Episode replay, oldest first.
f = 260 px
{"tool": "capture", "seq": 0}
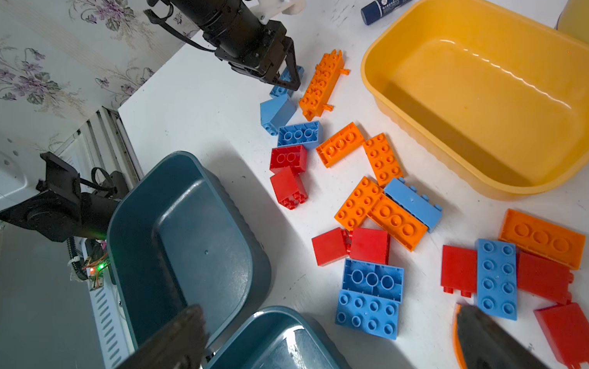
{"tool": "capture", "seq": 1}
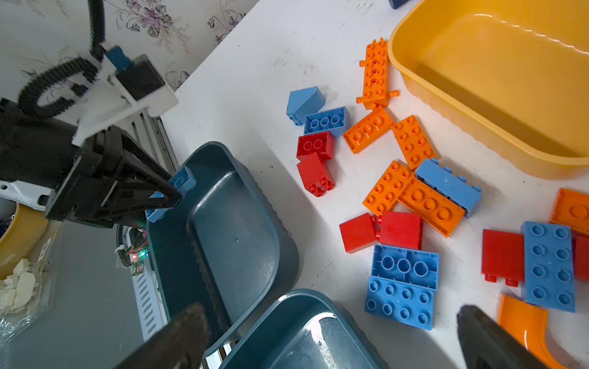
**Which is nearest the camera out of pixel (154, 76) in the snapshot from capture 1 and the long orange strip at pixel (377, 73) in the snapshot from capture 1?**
Pixel (154, 76) in the snapshot from capture 1

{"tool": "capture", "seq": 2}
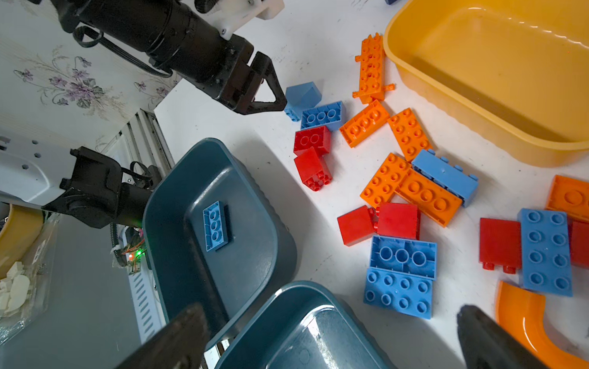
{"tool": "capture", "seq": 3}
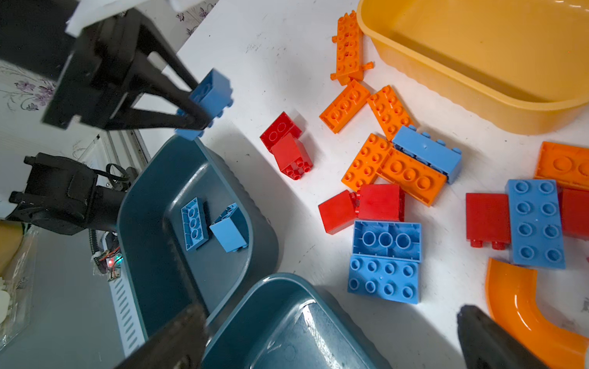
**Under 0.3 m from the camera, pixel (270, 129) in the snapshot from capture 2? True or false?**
False

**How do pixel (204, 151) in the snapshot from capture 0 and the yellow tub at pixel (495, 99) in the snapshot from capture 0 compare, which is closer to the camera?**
The yellow tub at pixel (495, 99) in the snapshot from capture 0

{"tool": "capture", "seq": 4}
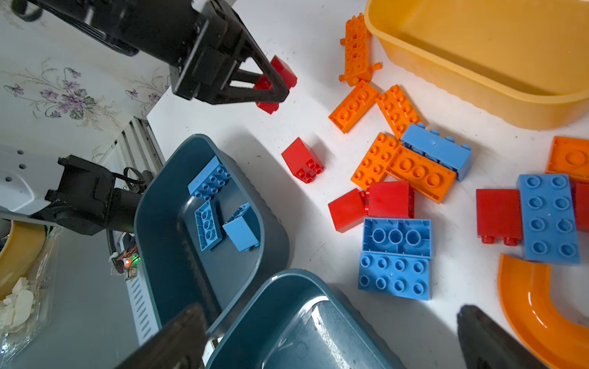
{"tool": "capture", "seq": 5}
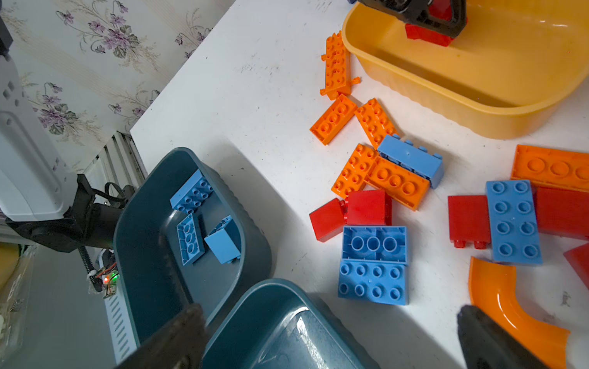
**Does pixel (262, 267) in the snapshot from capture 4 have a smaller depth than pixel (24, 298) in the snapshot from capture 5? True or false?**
True

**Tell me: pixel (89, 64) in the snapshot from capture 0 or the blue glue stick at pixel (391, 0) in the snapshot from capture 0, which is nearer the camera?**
The blue glue stick at pixel (391, 0) in the snapshot from capture 0

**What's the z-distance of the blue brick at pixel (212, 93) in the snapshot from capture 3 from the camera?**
Around 0.248 m

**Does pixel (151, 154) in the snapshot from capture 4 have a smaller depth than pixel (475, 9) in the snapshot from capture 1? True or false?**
False

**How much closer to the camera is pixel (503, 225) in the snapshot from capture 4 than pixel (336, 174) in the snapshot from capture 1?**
0.156 m

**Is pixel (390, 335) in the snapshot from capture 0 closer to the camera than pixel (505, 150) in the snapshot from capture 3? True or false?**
False

